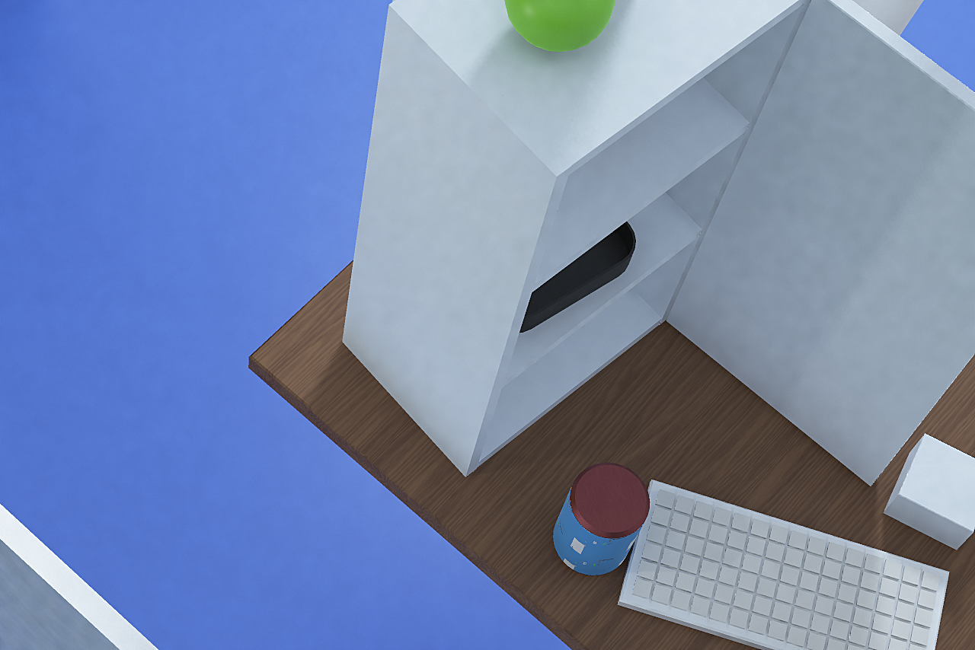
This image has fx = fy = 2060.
How far into the scene is the box located at 936,492, counting from the camera?
around 1.98 meters
Work out how far the keyboard located at 775,580 is from the box located at 936,492.
around 0.18 meters
Is the separation between pixel 751,4 and the camera under 0.83 meters? (yes/no)
no
Would you say pixel 777,243 lies more than 3 meters from where the camera is? (yes/no)
no
Next, the distance between pixel 736,421 and pixel 947,70.
around 1.56 meters
At what distance from the camera does the keyboard located at 775,580 appear?
around 1.96 meters
